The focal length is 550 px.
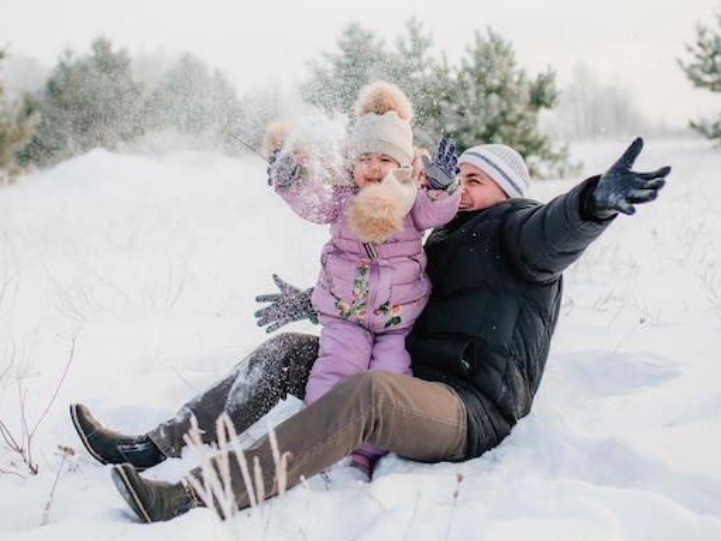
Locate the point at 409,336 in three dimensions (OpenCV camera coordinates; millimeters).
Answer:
(203, 270, 2227)

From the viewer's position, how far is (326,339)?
7.29ft

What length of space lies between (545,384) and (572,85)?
68137 mm

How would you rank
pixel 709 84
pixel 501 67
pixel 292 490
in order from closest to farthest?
pixel 292 490
pixel 501 67
pixel 709 84

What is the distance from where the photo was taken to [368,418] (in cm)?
172

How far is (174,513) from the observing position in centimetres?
162

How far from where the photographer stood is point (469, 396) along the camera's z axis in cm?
194

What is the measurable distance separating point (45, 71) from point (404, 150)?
215 ft

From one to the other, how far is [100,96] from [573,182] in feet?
57.6

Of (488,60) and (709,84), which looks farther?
(709,84)

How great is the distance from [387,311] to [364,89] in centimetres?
100

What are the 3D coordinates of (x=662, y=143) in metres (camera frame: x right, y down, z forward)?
(11.62, -4.89, 20.41)

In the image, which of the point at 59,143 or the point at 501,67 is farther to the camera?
the point at 59,143

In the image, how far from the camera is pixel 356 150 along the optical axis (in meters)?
2.21

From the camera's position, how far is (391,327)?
7.17ft

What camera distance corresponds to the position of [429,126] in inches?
339

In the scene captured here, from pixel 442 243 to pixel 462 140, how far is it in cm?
663

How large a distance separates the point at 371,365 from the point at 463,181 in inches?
34.6

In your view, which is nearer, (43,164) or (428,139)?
(428,139)

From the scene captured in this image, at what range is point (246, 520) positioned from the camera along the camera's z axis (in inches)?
63.5

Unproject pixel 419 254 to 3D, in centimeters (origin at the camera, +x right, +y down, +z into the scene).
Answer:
(24, -6, 223)

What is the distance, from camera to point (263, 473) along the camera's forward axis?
1616mm

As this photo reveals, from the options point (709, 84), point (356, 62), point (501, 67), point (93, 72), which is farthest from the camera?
point (93, 72)
